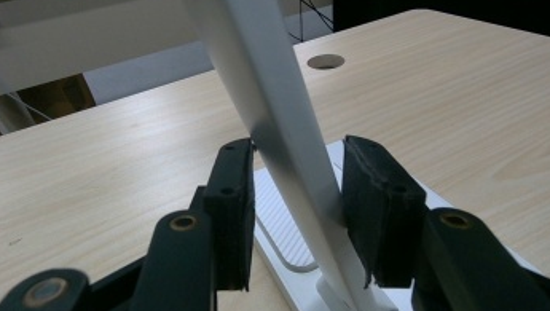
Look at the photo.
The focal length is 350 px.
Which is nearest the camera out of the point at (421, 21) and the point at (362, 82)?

the point at (362, 82)

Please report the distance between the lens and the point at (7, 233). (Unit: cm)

approximately 27.1 cm

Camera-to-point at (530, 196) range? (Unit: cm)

approximately 24.0 cm

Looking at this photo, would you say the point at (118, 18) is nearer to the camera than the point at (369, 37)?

no

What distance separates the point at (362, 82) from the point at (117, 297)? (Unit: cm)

approximately 37.5 cm

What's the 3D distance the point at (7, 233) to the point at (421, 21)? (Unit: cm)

approximately 58.1 cm

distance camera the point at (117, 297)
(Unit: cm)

approximately 6.6 cm

